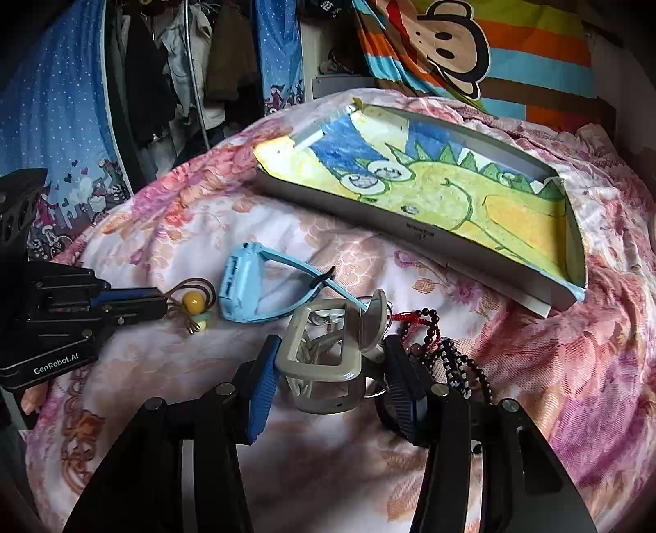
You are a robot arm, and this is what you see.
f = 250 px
1. From where this photo was taken, how far away is the light blue watch @ [242, 287]?
about 6.0 inches
2. Depth of point [212, 294] from the viewer?
about 7.2 inches
3. Less than 4 inches from the camera: is that where the shallow grey box @ [369, 222] is?
no
4. Let me know the depth of the yellow bead @ [192, 301].
about 6.2 inches
